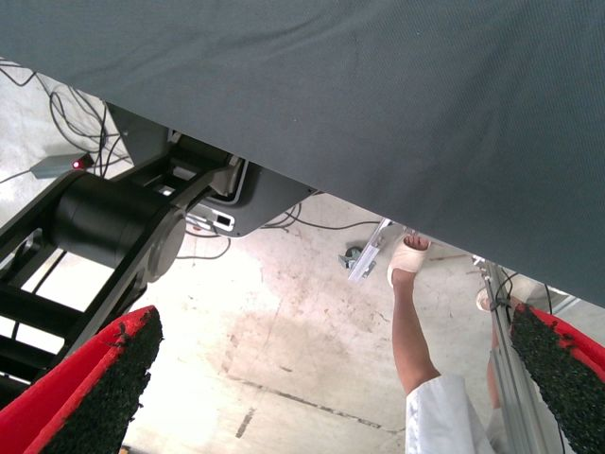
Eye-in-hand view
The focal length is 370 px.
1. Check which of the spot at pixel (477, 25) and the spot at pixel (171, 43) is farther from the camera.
the spot at pixel (171, 43)
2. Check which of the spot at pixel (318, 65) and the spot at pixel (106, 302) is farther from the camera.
the spot at pixel (106, 302)
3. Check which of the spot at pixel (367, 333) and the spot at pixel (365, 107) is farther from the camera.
the spot at pixel (367, 333)
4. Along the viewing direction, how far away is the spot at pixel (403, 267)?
116.3 centimetres
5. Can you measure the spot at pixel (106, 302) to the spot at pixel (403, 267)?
91.5 centimetres
